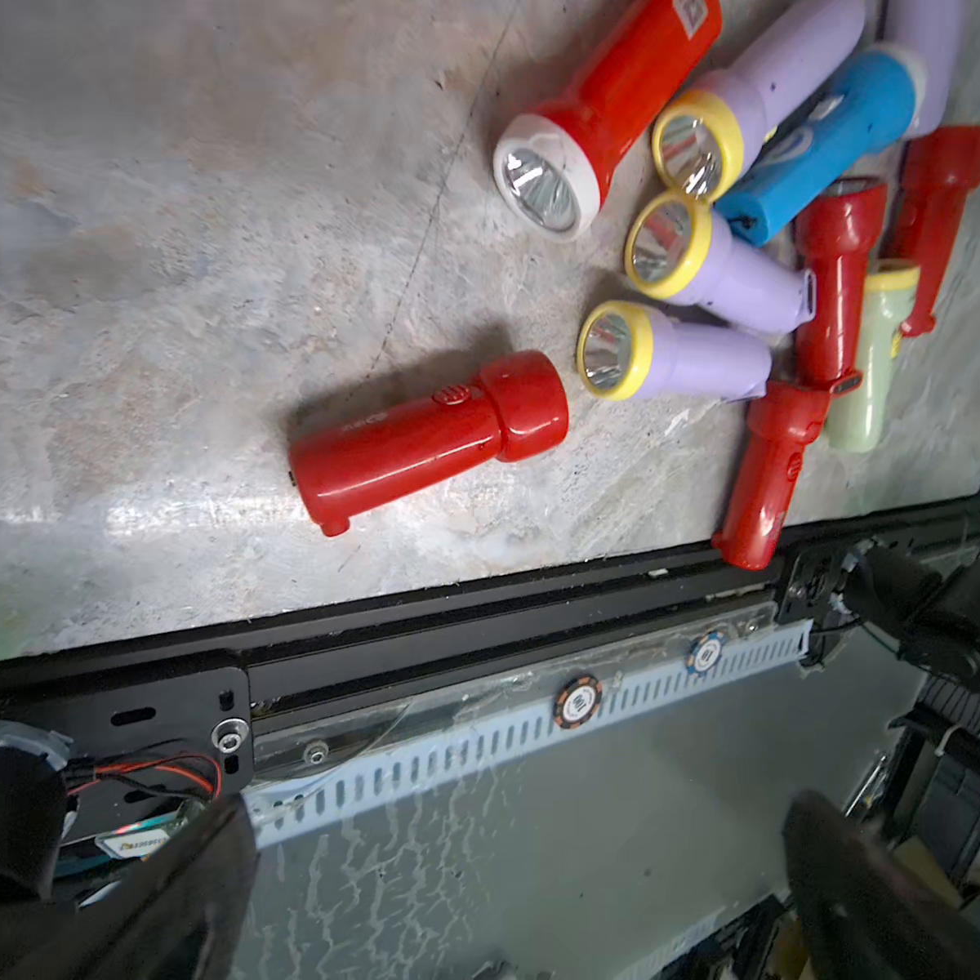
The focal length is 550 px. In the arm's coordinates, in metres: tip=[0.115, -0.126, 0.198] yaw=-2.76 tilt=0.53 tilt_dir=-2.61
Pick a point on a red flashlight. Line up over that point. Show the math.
Red flashlight: at (360, 464)
Where the gripper would land: (323, 498)
Offset right in the image ≈ 0.016 m
Offset up in the image ≈ 0.011 m
Image right, in the arm's axes = (cos(yaw), sin(yaw)) = (cos(-2.76), sin(-2.76)) = (-0.928, -0.372)
Image up, in the arm's axes = (-sin(yaw), cos(yaw)) = (0.372, -0.928)
Move = offset right × image right + offset up × image up = 0.016 × (-0.928, -0.372) + 0.011 × (0.372, -0.928) = (-0.011, -0.016) m
Target = tip + move = (0.115, -0.126) + (-0.011, -0.016) = (0.104, -0.142) m
Length of the move = √((-0.011)² + (-0.016)²) = 0.019 m
Lined up already (within 0.02 m)? 0.019 < 0.02, so yes
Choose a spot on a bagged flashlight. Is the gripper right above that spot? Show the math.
Bagged flashlight: at (643, 355)
Where the gripper would land: (323, 498)
Offset right in the image ≈ 0.154 m
Offset up in the image ≈ 0.040 m
Image right, in the arm's axes = (cos(yaw), sin(yaw)) = (cos(-2.76), sin(-2.76)) = (-0.928, -0.372)
Image up, in the arm's axes = (-sin(yaw), cos(yaw)) = (0.372, -0.928)
Move = offset right × image right + offset up × image up = 0.154 × (-0.928, -0.372) + 0.040 × (0.372, -0.928) = (-0.128, -0.094) m
Target = tip + move = (0.115, -0.126) + (-0.128, -0.094) = (-0.013, -0.220) m
Length of the move = √((-0.128)² + (-0.094)²) = 0.159 m
Lined up (within 0.02 m)? 0.159 ≥ 0.02, so no
